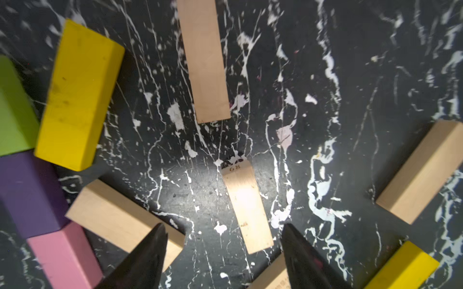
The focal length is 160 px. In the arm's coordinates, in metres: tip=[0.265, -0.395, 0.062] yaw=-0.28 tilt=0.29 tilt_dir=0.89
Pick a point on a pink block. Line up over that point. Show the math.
Pink block: pixel (61, 249)
Spot straight below the gripper: (220, 189)
Offset right in the image ≈ -0.129 m
Offset up in the image ≈ -0.037 m
Image right, in the arm's axes = (cos(yaw), sin(yaw)) = (cos(-0.28), sin(-0.28)) = (0.961, -0.276)
Image up, in the arm's axes = (-sin(yaw), cos(yaw)) = (0.276, 0.961)
Move = offset right * image right + offset up * image up = -0.129 * (0.961, -0.276) + (-0.037) * (0.276, 0.961) = (-0.134, 0.000) m
Goal = tip + move = (0.265, -0.395) + (-0.134, 0.000) = (0.131, -0.395) m
Length of the move = sqrt((-0.134)^2 + 0.000^2) = 0.134 m
Lined up already (within 0.02 m)? 0.134 >= 0.02, so no
